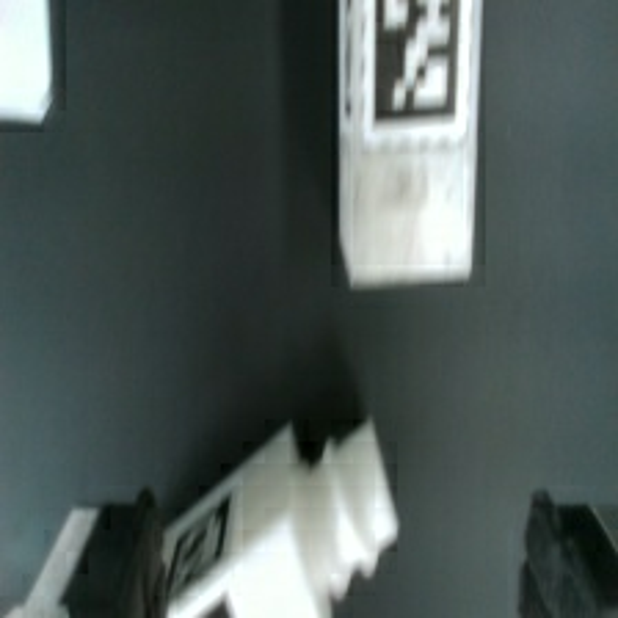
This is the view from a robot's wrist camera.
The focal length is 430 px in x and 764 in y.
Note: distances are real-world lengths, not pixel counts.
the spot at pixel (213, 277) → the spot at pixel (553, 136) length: 110 millimetres
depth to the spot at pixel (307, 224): 138 millimetres
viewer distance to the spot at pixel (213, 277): 139 millimetres
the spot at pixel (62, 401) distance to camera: 142 millimetres
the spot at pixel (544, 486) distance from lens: 157 millimetres
